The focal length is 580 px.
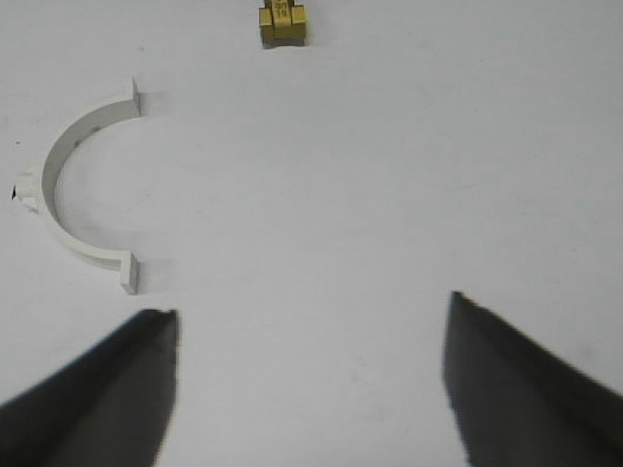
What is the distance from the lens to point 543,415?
0.081 metres

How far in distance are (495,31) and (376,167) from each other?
15.5cm

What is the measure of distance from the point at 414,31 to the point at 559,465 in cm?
41.3

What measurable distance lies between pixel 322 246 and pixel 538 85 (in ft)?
0.669

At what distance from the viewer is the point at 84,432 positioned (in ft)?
0.253

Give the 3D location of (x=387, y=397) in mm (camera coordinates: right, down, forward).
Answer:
(43, 93, 335)

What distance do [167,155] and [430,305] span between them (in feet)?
0.659

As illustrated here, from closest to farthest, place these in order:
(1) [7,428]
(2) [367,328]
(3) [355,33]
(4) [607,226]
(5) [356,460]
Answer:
1. (1) [7,428]
2. (5) [356,460]
3. (2) [367,328]
4. (4) [607,226]
5. (3) [355,33]

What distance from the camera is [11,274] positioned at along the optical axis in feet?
1.177

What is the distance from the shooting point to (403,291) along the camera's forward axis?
0.360 m

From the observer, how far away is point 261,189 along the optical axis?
386mm

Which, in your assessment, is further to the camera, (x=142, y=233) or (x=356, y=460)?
(x=142, y=233)

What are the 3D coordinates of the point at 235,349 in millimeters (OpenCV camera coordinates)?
(-44, 68, 344)

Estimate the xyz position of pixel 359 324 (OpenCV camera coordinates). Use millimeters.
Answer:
(29, 55, 351)

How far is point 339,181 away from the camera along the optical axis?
15.34 inches

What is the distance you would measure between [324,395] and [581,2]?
14.34 inches

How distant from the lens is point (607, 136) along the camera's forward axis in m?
0.405

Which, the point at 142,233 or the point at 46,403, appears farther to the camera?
the point at 142,233

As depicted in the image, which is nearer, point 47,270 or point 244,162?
point 47,270

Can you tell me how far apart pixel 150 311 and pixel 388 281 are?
26.4 cm

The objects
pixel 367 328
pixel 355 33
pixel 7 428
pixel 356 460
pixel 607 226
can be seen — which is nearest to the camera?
pixel 7 428

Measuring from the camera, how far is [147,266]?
1.191 feet

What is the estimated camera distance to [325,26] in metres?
0.443
